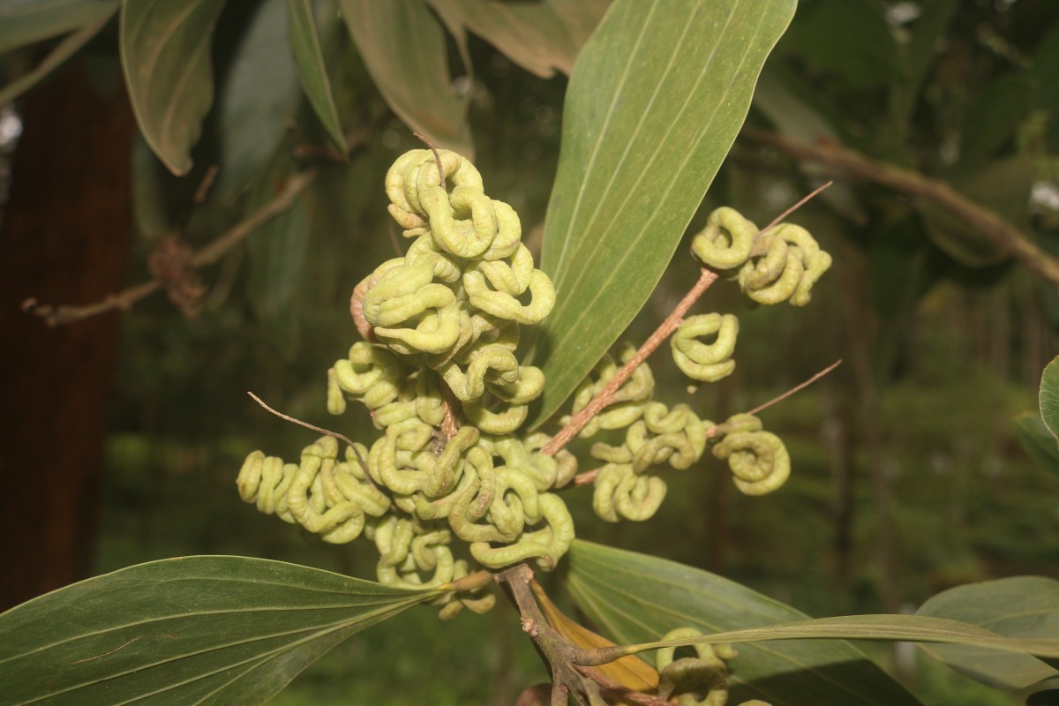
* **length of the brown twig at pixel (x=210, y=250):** 22.6 centimeters
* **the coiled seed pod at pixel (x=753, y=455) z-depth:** 37.7 centimeters
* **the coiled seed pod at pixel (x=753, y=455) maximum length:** 2.8 centimeters
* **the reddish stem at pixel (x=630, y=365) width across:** 0.3 centimeters
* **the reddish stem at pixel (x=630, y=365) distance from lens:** 36.4 centimeters
